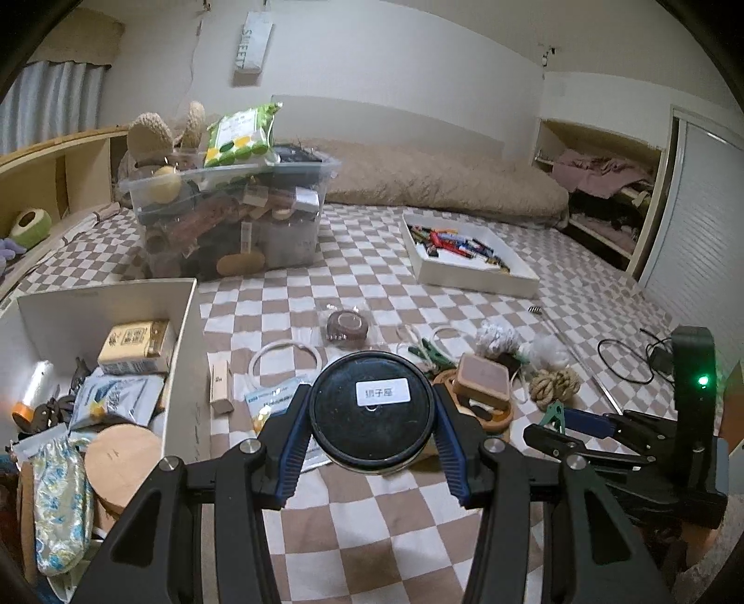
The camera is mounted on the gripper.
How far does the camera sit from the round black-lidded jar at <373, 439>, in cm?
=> Roughly 9.3 centimetres.
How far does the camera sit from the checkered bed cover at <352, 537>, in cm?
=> Roughly 16.5 centimetres.
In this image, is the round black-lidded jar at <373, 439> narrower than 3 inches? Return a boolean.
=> True
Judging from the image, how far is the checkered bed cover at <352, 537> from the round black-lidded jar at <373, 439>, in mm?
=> Roughly 140 millimetres.
